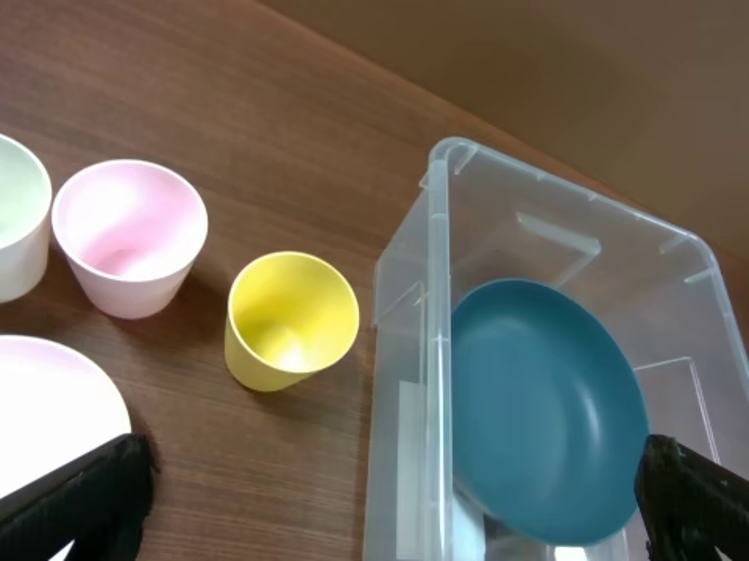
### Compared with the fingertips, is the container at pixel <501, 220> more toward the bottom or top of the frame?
top

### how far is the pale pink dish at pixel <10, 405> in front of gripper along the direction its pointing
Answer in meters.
roughly 0.146 m

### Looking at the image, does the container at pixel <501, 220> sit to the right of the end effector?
yes

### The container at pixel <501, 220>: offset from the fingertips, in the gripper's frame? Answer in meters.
0.081 m to the right, 0.060 m down, 0.309 m forward

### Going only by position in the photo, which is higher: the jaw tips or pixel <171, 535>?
the jaw tips

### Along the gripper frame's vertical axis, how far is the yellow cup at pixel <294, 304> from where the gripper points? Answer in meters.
0.096 m down

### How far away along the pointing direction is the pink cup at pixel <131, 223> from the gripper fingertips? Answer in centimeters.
roughly 23.9 cm

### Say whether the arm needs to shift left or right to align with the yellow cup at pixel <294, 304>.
left

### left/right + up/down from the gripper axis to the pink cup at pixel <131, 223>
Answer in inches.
6.8 in to the left, 1.5 in down

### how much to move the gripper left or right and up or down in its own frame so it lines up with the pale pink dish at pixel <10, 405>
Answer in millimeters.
213 mm to the left, 111 mm down

